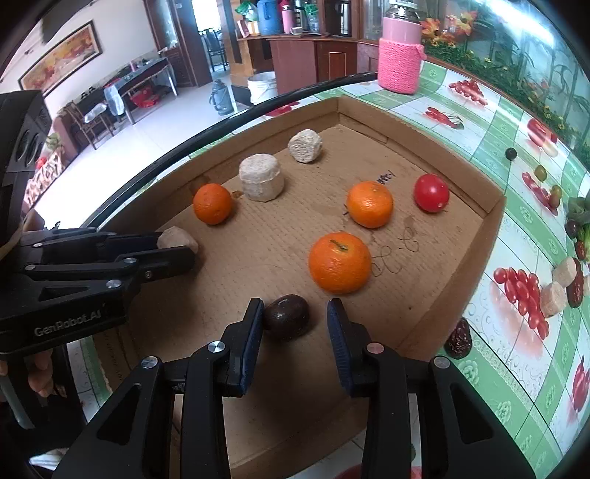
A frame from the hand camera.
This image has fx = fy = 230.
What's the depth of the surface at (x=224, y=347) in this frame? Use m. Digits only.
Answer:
0.077
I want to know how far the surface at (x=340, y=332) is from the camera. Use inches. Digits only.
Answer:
3.5
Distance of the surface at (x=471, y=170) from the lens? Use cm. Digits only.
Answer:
13.9
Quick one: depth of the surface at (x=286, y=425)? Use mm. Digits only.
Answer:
95
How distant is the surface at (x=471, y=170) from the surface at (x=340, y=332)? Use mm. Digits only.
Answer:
171
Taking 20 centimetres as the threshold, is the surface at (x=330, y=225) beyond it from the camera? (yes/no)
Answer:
no
